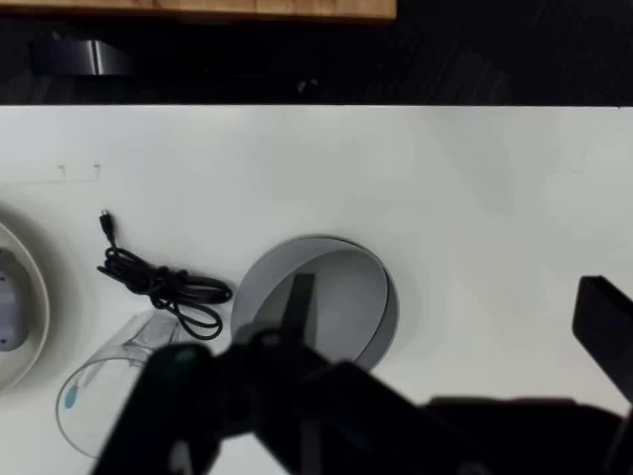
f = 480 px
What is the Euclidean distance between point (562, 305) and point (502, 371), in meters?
About 0.115 m.
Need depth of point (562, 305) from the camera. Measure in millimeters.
About 591 mm.
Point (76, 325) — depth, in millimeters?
About 547 mm.
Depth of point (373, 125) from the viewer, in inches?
About 20.6 in.
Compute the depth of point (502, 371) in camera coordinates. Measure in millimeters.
About 604 mm.
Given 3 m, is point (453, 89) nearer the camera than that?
Yes.
